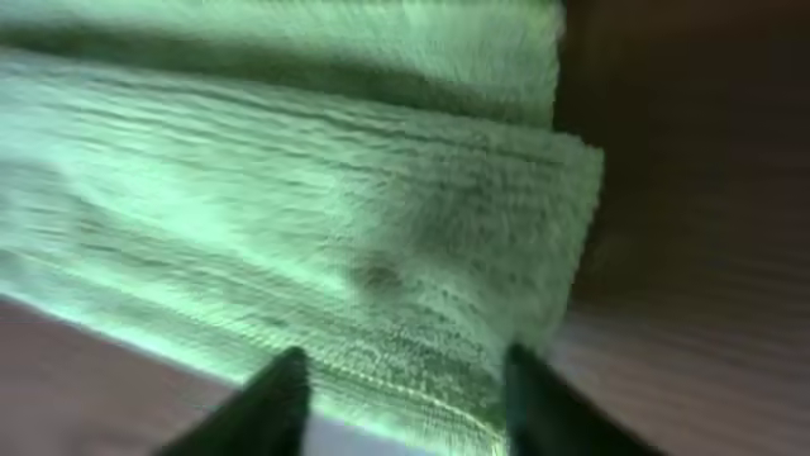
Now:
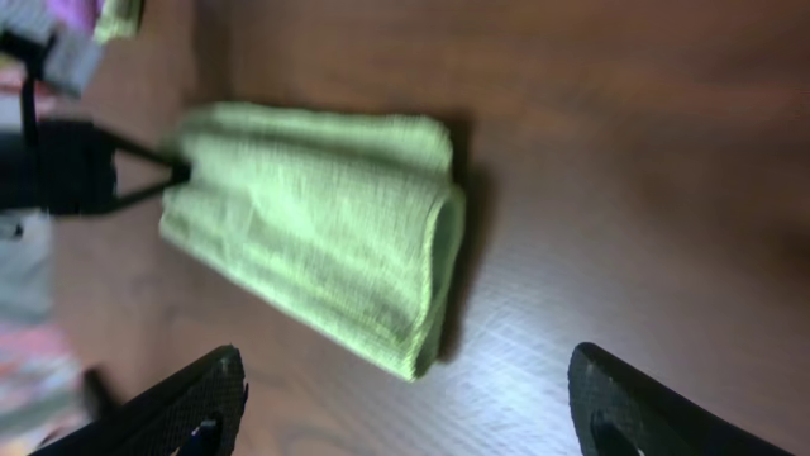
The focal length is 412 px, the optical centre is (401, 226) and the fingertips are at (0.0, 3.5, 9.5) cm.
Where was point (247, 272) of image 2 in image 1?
[86, 309]
